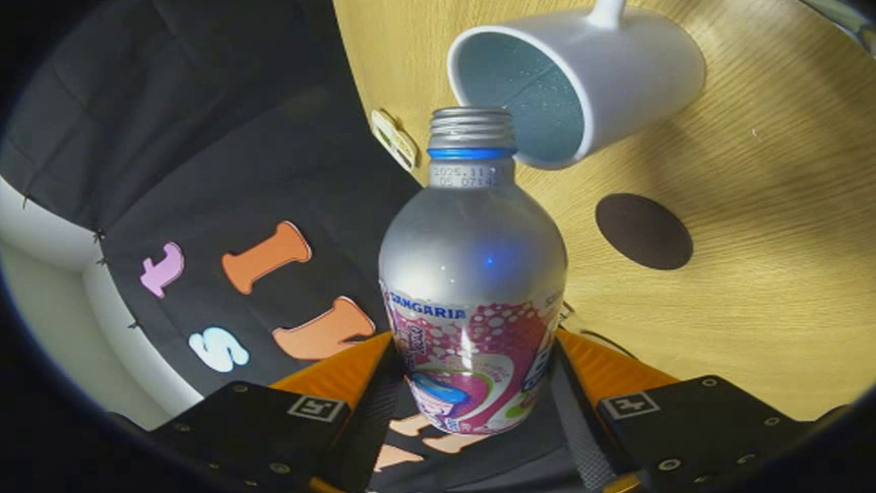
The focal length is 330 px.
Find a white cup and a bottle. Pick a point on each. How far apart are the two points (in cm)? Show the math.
White cup: at (592, 70), depth ≈ 7.6 cm
Bottle: at (471, 253), depth ≈ 8.9 cm
Difference in the image plane ≈ 6.5 cm
Depth difference = 8.9 - 7.6 = 1.3 cm
Total distance = √(difference in the image plane² + depth difference²) = √(6.5² + 1.3²) = 6.6 cm
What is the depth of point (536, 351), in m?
0.10
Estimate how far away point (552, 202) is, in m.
0.27
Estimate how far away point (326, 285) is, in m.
0.61
